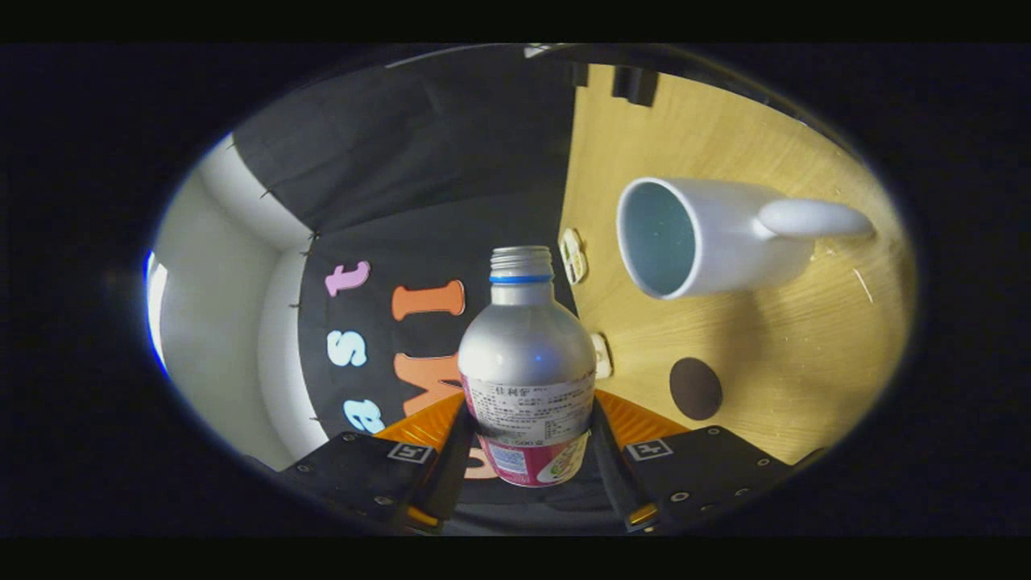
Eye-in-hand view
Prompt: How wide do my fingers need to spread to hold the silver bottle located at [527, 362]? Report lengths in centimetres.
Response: It measures about 5.9 cm.

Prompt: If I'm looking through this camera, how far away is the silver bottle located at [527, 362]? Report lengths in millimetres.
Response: It's 96 mm away.

